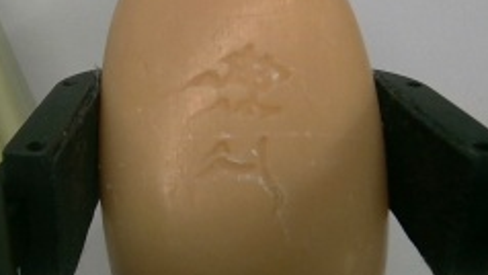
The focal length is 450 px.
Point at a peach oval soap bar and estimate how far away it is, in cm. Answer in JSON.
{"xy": [245, 202], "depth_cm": 7.3}
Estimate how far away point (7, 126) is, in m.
0.145
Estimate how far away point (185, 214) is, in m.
0.073
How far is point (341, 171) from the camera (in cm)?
7.6
